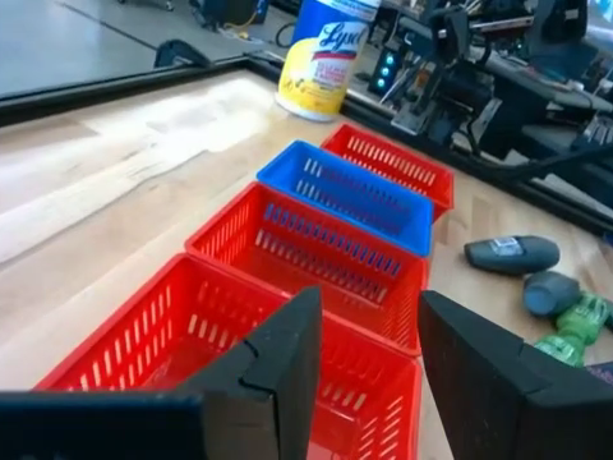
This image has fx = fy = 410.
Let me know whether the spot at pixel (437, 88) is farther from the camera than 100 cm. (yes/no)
no
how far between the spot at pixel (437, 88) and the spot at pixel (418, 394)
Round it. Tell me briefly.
Around 56 cm, point to point.
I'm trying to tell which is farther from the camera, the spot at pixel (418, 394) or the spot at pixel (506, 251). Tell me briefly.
Looks like the spot at pixel (506, 251).
